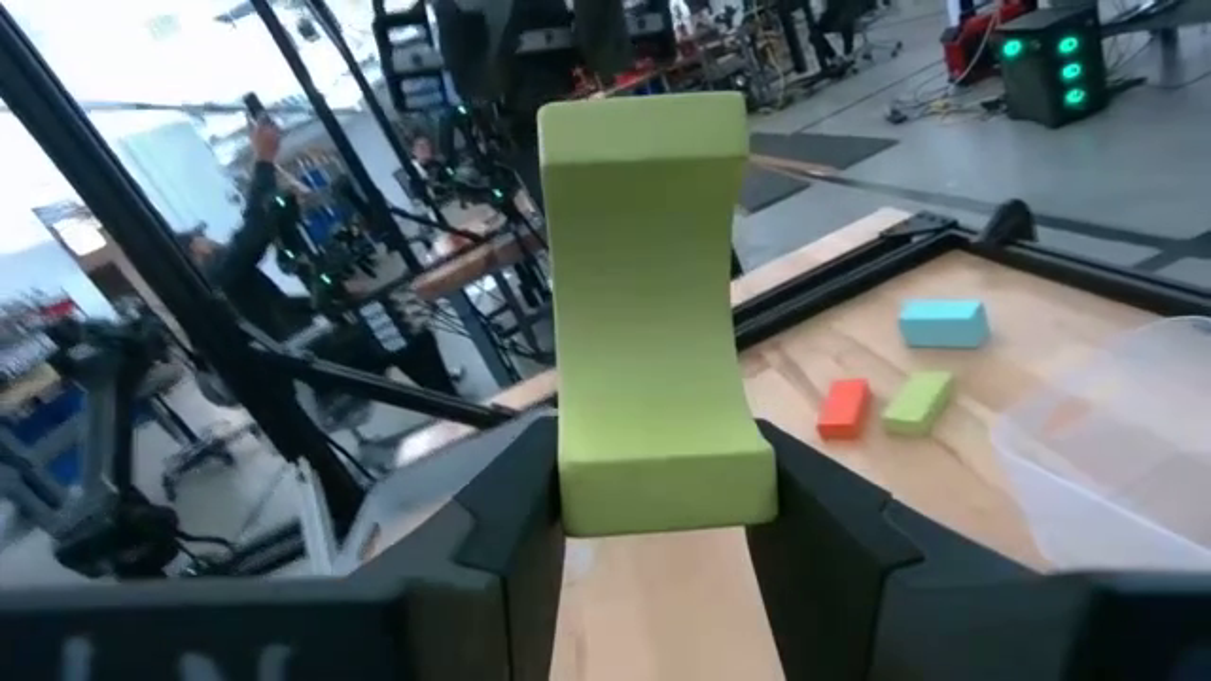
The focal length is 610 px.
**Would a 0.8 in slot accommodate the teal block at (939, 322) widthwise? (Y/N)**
N

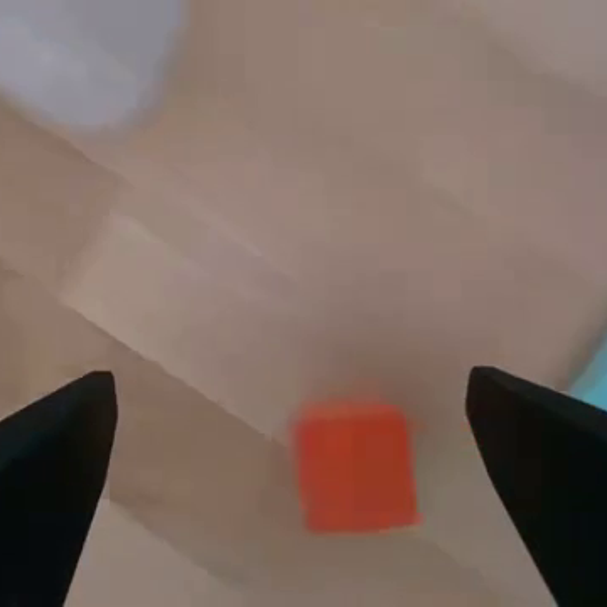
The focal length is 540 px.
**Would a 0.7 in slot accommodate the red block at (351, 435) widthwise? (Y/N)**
N

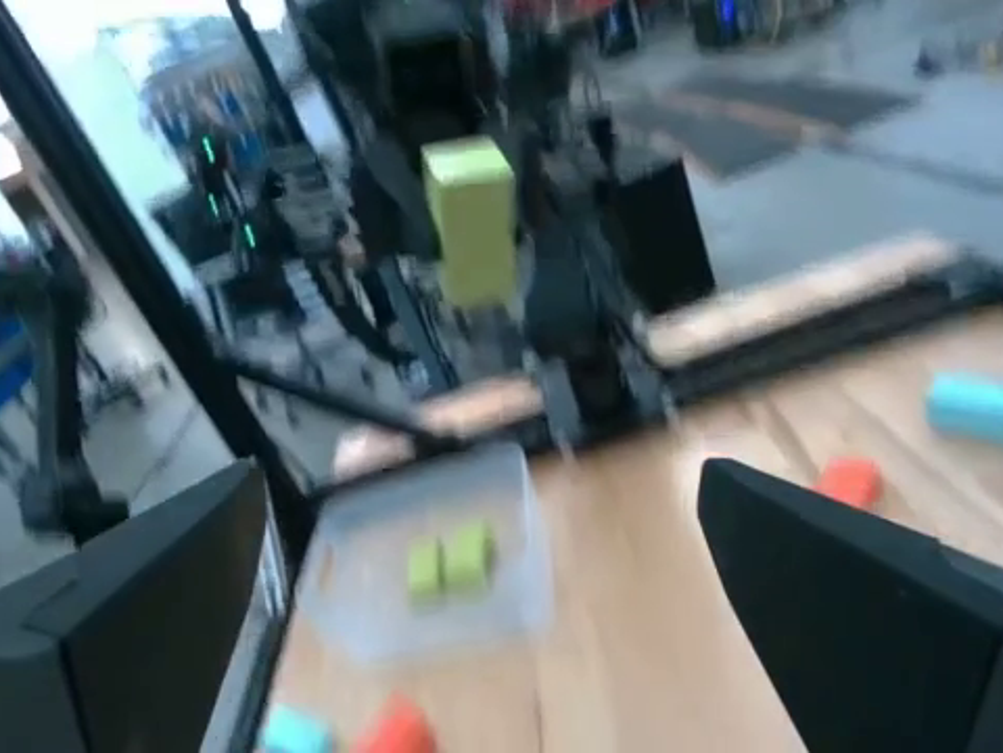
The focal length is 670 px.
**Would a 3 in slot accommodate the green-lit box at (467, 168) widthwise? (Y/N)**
Y

